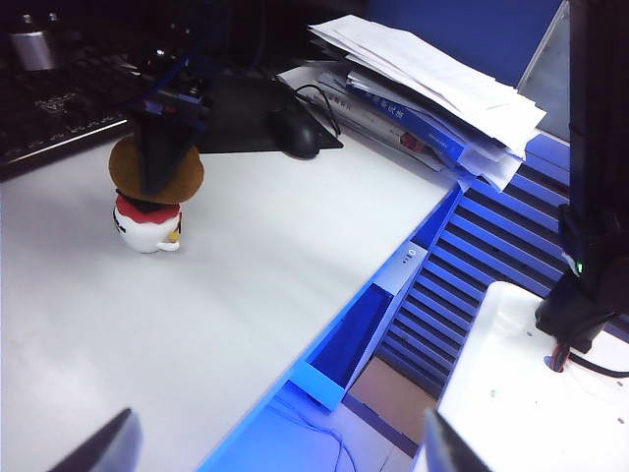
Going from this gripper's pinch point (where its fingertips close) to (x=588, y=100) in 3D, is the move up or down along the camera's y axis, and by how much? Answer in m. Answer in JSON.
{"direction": "up", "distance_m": 0.142}

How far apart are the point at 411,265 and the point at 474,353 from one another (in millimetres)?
619

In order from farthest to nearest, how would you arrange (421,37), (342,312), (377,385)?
1. (377,385)
2. (421,37)
3. (342,312)

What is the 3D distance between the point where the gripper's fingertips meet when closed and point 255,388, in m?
0.248

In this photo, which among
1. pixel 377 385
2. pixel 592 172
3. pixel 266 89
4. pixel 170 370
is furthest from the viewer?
pixel 377 385

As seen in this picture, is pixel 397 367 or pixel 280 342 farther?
pixel 397 367

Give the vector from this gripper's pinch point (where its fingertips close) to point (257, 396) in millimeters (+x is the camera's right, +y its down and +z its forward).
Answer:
(-38, 77, 229)

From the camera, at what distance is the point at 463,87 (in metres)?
0.735

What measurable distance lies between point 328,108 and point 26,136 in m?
0.475

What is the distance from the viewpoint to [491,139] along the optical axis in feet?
2.187

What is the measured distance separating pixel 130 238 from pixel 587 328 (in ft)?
1.443

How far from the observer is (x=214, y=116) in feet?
2.141

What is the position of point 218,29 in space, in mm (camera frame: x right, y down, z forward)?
(-72, -144, 309)

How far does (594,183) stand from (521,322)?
6.93 inches

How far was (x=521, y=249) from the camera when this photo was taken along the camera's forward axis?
102.4 cm

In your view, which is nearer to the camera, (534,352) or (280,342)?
(280,342)

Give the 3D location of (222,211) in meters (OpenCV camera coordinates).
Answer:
(-0.110, -0.028, 0.487)

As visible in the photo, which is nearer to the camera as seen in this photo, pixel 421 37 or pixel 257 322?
pixel 257 322

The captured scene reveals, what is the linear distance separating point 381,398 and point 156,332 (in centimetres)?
105.7

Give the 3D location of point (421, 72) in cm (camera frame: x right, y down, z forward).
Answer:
(15.9, -26.7, 72.5)

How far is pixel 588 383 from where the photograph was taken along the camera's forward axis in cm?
43.5

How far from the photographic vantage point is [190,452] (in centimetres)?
28.1

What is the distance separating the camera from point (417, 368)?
1.362m

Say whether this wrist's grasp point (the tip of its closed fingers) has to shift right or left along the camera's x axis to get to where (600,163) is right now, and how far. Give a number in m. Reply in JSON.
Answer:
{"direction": "right", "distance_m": 0.234}

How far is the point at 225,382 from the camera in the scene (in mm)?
326

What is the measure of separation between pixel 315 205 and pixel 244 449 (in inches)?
30.72

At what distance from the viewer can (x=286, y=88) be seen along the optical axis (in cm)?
81.1
